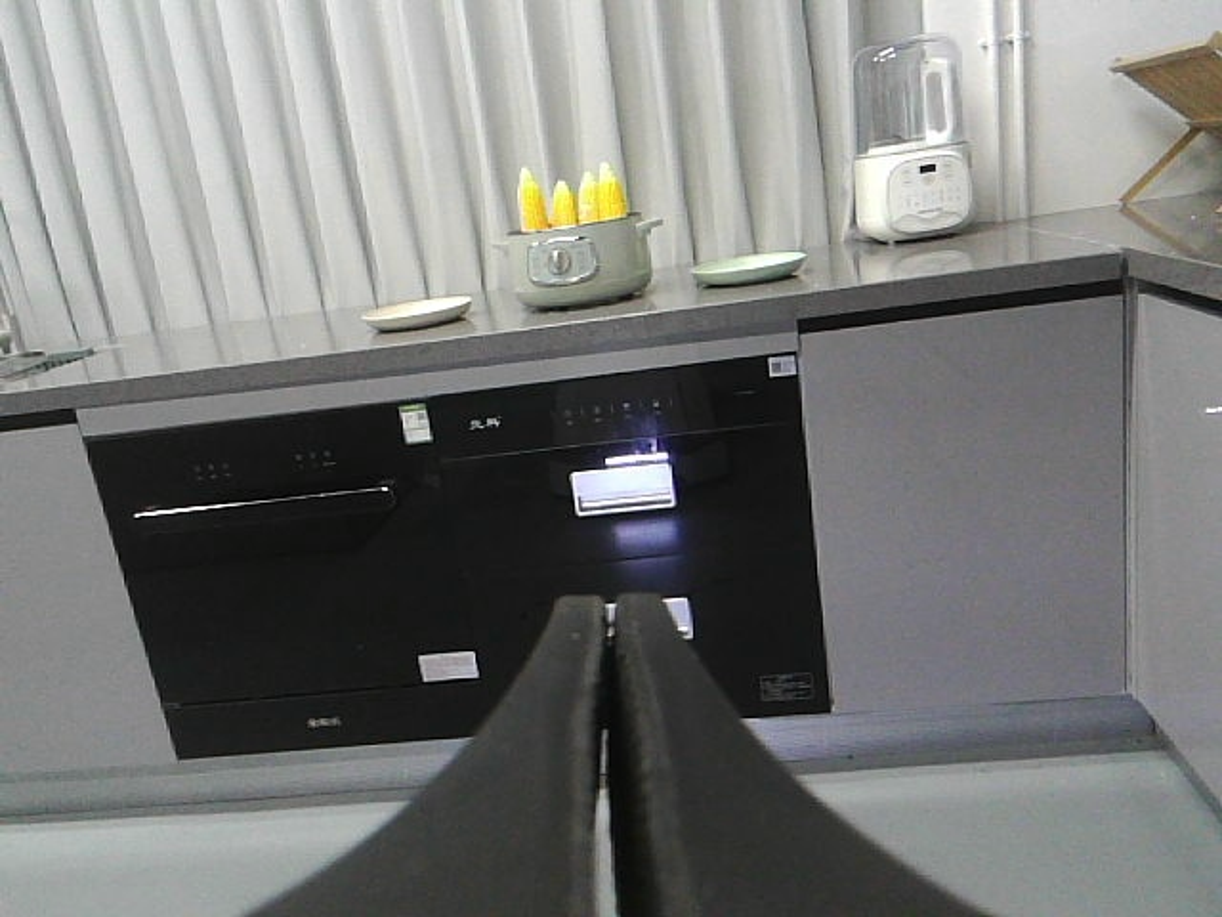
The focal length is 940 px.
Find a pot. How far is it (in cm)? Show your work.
Location: (592, 262)
Edges: (512, 274), (648, 253)
Size in the image = √((648 − 512)² + (274 − 253)²) = 138 px
Actual size ≈ 23.3 cm
Depth = focal length × actual size / size in the image = 940 × 23.3 / 138 = 158.7 cm
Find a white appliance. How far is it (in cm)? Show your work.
Location: (913, 157)
Edges: (901, 42), (917, 235)
Size in the image = √((917 − 901)² + (235 − 42)²) = 194 px
Actual size ≈ 36.3 cm
Depth = focal length × actual size / size in the image = 940 × 36.3 / 194 = 175.9 cm
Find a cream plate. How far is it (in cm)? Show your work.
Location: (417, 314)
Edges: (364, 320), (468, 307)
Size in the image = √((468 − 364)² + (320 − 307)²) = 105 px
Actual size ≈ 18.2 cm
Depth = focal length × actual size / size in the image = 940 × 18.2 / 105 = 162.9 cm
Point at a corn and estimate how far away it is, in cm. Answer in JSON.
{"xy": [531, 209], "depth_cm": 164.5}
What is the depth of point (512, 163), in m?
2.035
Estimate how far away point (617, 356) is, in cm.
146.6
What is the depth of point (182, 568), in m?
1.639
